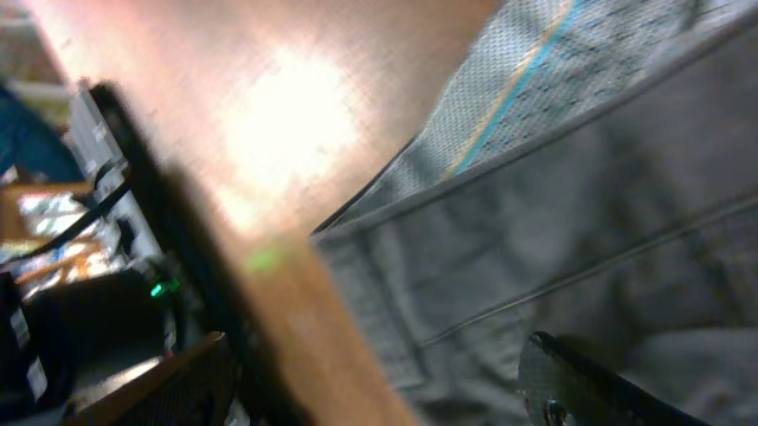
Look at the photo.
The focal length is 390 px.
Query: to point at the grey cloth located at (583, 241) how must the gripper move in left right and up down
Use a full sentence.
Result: The gripper is lined up with the grey cloth located at (583, 241) once it moves 64 millimetres to the right and 14 millimetres up.
